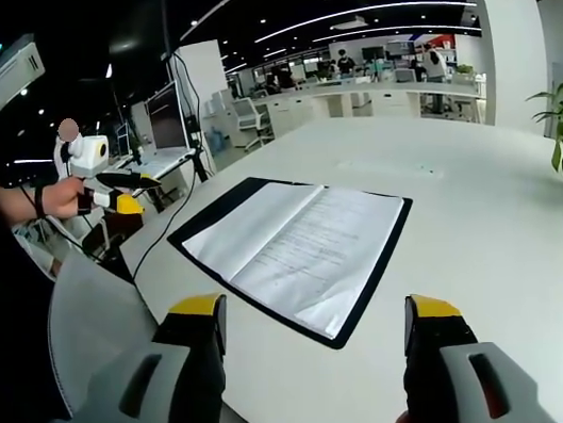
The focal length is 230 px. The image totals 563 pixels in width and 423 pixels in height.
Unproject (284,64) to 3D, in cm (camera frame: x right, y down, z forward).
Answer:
(-3.1, -375.8, 489.6)

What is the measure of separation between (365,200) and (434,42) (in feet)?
23.845

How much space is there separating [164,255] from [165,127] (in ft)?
1.651

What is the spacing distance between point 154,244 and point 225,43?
5.929 metres

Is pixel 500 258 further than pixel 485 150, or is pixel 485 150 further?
pixel 485 150

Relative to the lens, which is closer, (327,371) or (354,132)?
(327,371)

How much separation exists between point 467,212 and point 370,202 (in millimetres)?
195

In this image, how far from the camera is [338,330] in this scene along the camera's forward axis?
0.747 feet

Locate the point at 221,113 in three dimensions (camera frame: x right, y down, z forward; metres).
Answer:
(-1.115, -1.733, 3.680)

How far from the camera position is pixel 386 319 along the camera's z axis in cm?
22.2

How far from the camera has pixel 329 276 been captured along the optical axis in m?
0.294

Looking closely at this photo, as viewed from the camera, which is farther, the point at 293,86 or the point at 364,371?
the point at 293,86

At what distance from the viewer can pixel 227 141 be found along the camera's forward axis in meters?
4.046

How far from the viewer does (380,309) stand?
23.6 centimetres

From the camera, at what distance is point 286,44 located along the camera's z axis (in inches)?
187.26

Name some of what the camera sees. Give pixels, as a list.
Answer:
- grey chair (94,337)

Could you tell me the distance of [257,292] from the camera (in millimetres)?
306

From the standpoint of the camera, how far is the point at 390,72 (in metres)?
2.644
